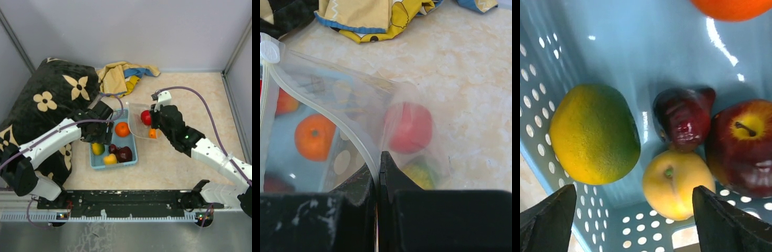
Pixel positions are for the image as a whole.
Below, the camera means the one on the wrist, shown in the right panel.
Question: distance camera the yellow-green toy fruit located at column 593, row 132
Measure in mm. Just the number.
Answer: 164

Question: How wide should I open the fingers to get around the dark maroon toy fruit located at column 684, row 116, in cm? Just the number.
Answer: 4.1

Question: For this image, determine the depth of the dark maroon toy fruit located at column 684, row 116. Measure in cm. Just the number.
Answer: 18.7

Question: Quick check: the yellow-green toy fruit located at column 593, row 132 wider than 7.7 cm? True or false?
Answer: False.

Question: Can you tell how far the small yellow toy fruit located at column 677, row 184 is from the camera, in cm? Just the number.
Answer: 20.8

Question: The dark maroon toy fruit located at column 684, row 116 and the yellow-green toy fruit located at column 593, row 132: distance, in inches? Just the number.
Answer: 2.7

